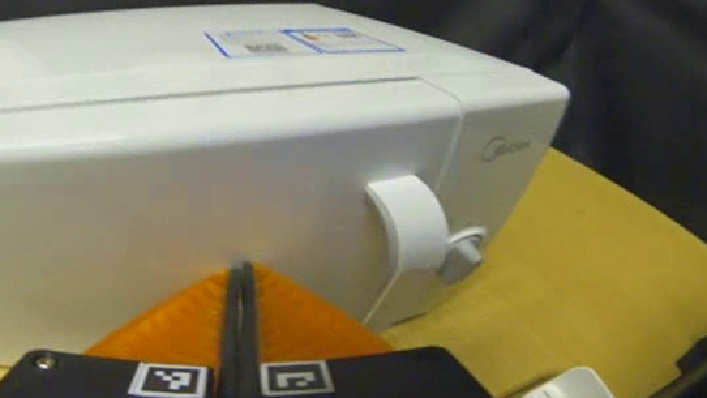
Operator: How far away from the viewer does the spot at pixel (252, 360) sit (inches)? Roughly is fine. Format: JSON
Robot: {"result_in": 4}
Operator: How far away from the viewer does the spot at pixel (243, 243) sit (inches)? Roughly is fine. Format: JSON
Robot: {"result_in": 5}
Operator: How far away from the viewer does the spot at pixel (253, 119) sit (inches)? Roughly is fine. Format: JSON
Robot: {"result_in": 4}
Operator: How far away from the viewer does the spot at pixel (86, 326) sit (inches)? Roughly is fine. Format: JSON
Robot: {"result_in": 5}
Operator: How far away from the viewer does the spot at pixel (500, 103) sit (inches)? Roughly is fine. Format: JSON
Robot: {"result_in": 6}
